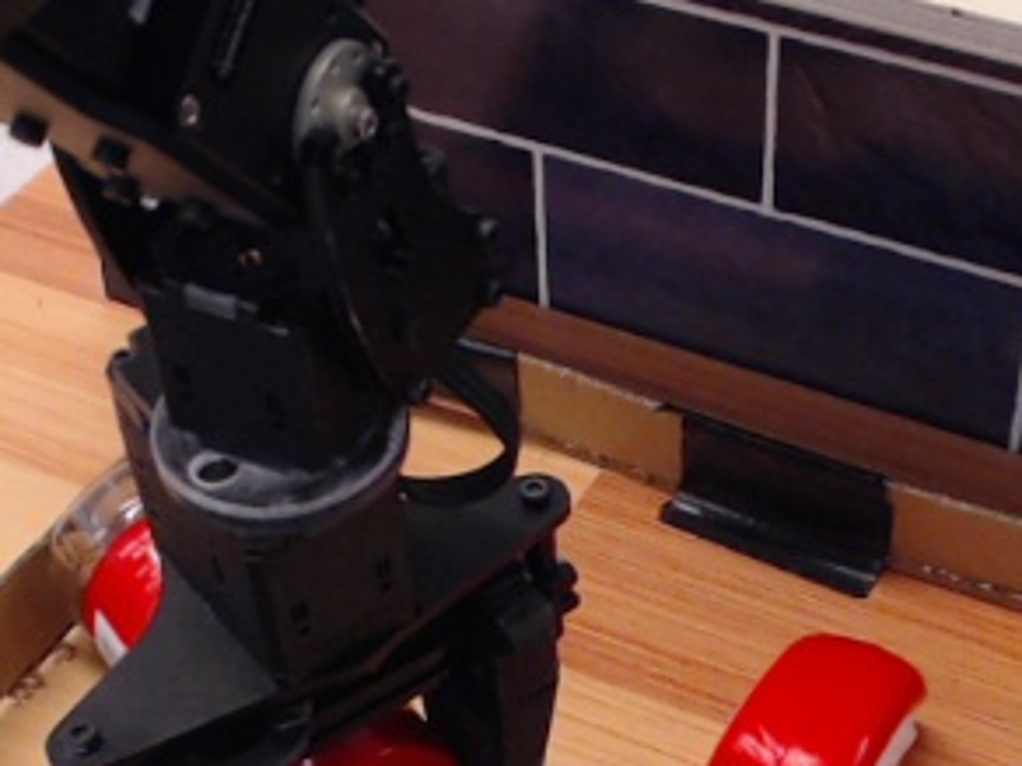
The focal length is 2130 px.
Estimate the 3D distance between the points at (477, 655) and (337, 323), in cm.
9.5
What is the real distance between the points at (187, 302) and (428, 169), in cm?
4.0
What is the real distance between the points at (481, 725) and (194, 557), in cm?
7.1
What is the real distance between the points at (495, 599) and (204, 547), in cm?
5.7
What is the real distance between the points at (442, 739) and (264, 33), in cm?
18.9
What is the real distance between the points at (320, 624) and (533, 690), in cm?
5.7
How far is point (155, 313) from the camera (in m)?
0.310
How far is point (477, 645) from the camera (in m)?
0.387
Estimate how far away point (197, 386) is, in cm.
31.8
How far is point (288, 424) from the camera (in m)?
0.316
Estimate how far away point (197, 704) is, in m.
0.354
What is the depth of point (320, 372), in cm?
30.8
